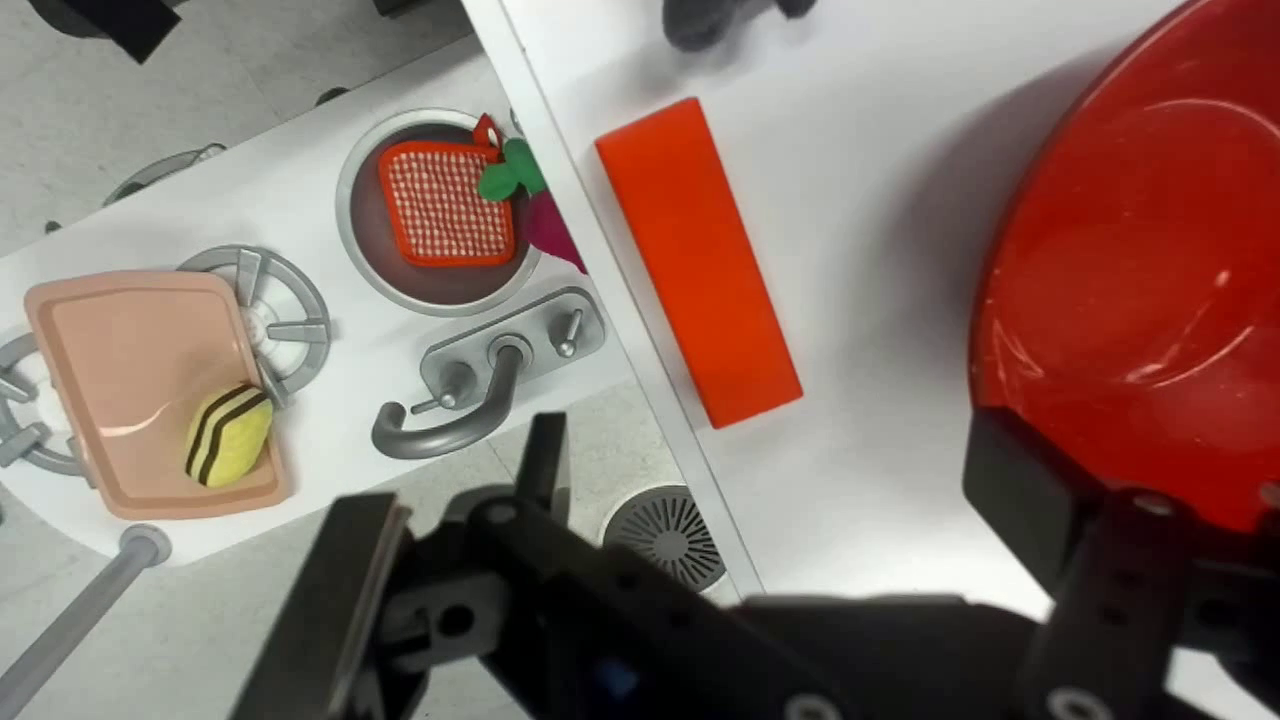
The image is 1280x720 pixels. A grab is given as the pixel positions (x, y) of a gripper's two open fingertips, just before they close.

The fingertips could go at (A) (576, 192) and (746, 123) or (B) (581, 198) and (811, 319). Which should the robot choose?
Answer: A

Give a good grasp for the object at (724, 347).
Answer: [[602, 297], [805, 244]]

